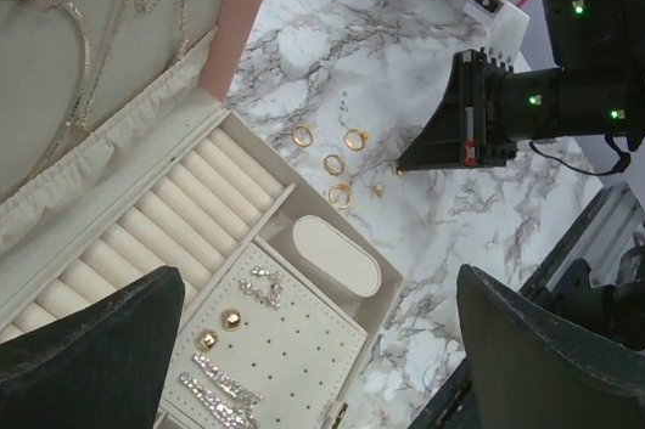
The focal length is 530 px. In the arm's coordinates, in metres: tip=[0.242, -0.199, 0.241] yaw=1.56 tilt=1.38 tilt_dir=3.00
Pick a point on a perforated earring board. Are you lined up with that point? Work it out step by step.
Perforated earring board: at (290, 354)
Spot straight below the gripper: (121, 384)
Error right in the picture ≈ 0.074 m
Error up in the picture ≈ 0.014 m
Picture right, in the arm's axes = (cos(yaw), sin(yaw)) = (cos(1.56), sin(1.56)) = (0.011, 1.000)
Picture up, in the arm's axes = (-sin(yaw), cos(yaw)) = (-1.000, 0.011)
Move = error right * picture right + error up * picture up = 0.074 * (0.011, 1.000) + 0.014 * (-1.000, 0.011) = (-0.013, 0.074) m
New position = tip + move = (0.242, -0.199) + (-0.013, 0.074) = (0.229, -0.125) m
Distance to move = sqrt((-0.013)^2 + 0.074^2) = 0.075 m
Lined up (within 0.02 m)? 0.075 >= 0.02, so no
